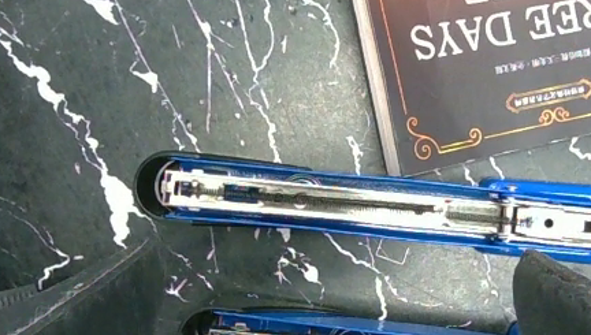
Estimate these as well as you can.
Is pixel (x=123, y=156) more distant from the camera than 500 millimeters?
no
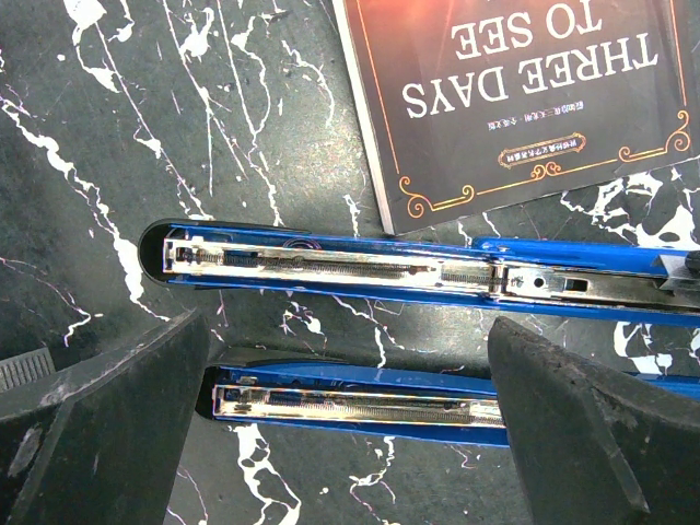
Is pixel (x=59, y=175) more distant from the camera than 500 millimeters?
no
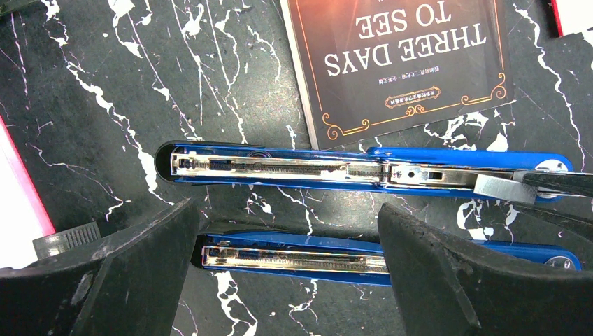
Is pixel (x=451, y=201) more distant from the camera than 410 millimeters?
no
